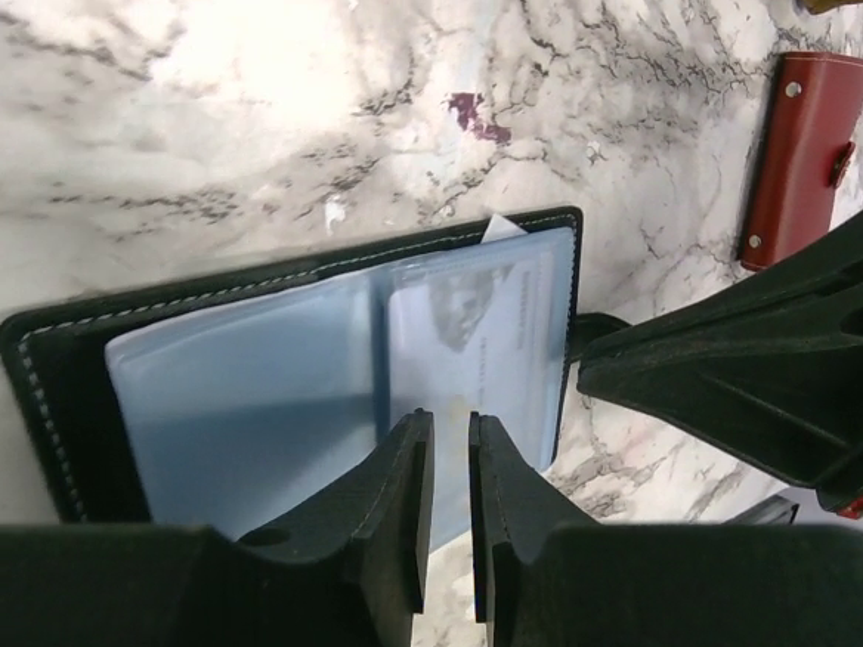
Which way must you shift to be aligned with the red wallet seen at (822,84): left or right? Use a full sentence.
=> In the photo, the red wallet seen at (822,84) is found to the right of the gripper.
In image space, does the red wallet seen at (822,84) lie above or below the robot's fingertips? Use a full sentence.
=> The red wallet seen at (822,84) appears above the robot's fingertips in the image.
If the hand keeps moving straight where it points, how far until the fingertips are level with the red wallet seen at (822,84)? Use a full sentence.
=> Looking down the gripper's axis, the fingertips are behind the red wallet seen at (822,84) by 187 mm.
